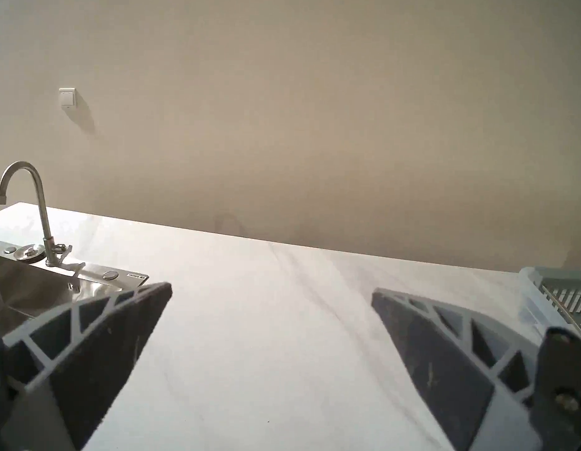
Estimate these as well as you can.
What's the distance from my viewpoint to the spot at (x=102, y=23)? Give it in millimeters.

940 millimeters

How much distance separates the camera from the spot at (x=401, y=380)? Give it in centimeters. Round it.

53 centimeters

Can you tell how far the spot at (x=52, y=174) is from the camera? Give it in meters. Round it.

1.21 meters

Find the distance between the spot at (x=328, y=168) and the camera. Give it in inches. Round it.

44 inches

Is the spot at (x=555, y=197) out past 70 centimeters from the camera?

yes

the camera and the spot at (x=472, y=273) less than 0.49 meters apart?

no

